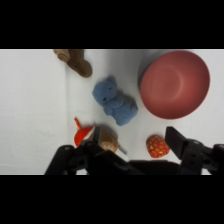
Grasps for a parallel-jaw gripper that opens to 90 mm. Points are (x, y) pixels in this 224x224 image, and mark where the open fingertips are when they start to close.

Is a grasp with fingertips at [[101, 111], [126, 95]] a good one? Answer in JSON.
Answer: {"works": true}

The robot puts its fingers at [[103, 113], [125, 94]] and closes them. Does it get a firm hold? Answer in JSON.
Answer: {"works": true}

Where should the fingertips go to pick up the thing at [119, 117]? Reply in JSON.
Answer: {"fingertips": [[102, 113], [125, 94]]}

